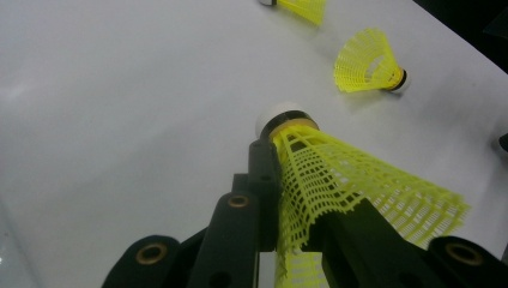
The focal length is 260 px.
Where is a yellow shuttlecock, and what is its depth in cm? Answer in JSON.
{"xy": [367, 69], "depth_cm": 28.2}
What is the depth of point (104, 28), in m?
0.239
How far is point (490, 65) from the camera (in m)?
0.376
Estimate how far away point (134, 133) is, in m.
0.200
